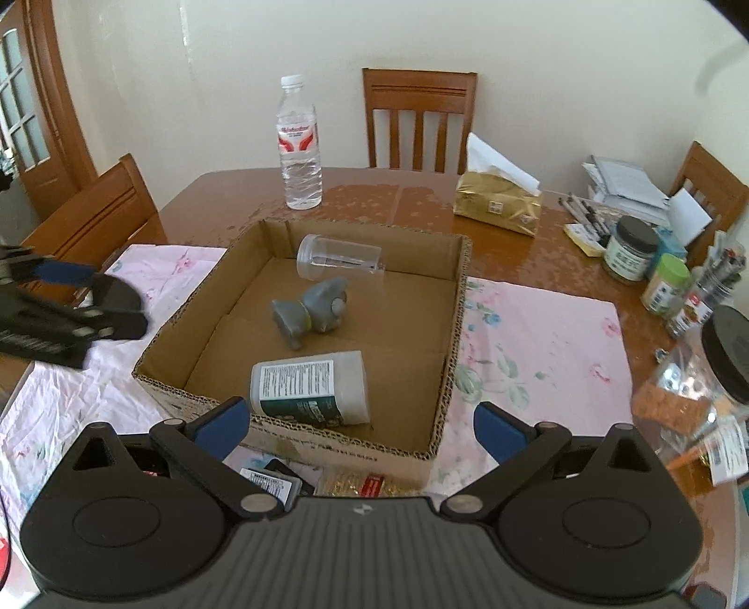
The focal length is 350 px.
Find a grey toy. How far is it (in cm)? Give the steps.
Location: (321, 307)
Edges: (278, 327), (346, 302)
Size in the image = √((346 - 278)² + (327 - 302)²) = 72 px
Actual size ≈ 6.5 cm
Distance from the camera = focal length · actual size / size in the image = 350 · 6.5 / 72 = 31.6 cm
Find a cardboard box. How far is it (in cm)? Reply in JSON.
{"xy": [404, 326], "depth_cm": 35.2}
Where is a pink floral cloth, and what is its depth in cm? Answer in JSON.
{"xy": [542, 354], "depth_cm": 32.8}
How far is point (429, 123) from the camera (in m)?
1.051
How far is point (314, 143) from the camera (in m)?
0.471
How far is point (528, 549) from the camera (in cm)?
4.1
